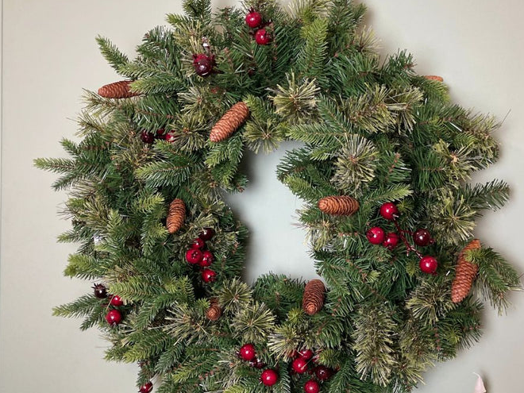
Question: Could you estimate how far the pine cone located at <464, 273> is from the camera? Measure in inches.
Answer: About 43.1 in

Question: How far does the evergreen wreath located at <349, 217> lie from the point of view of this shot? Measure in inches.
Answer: About 42.9 in

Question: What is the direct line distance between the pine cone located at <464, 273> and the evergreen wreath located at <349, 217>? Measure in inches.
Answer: About 6.4 in

